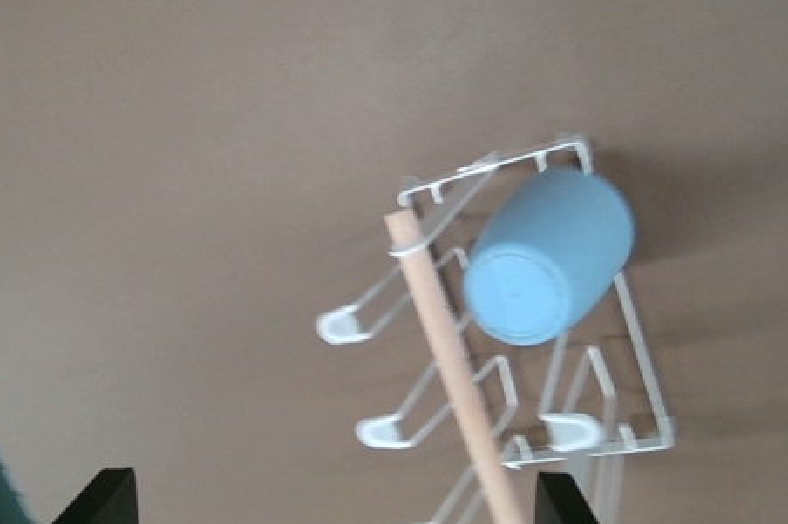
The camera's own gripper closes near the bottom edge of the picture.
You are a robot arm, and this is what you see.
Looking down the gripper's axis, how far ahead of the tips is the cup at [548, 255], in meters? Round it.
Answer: Depth-wise, along the approach, the cup at [548, 255] lies in front of the fingers by 0.15 m.
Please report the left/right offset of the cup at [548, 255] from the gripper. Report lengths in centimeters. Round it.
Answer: Centering the tool tip on the cup at [548, 255] calls for a sideways translation of 9 cm to the right.
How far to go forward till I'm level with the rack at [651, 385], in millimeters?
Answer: Along where the gripper points, the separation between its tips and the rack at [651, 385] is 306 mm.
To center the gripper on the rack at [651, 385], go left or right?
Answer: Relative to my fingers, the rack at [651, 385] is on my right.
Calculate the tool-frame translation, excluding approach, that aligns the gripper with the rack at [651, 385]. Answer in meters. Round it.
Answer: The alignment correction needed for the rack at [651, 385] in the gripper's own frame is 0.20 m to the right and 0.06 m down.
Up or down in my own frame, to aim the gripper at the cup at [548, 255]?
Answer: In the gripper frame, pointing straight at the cup at [548, 255] requires the gripper to move up.
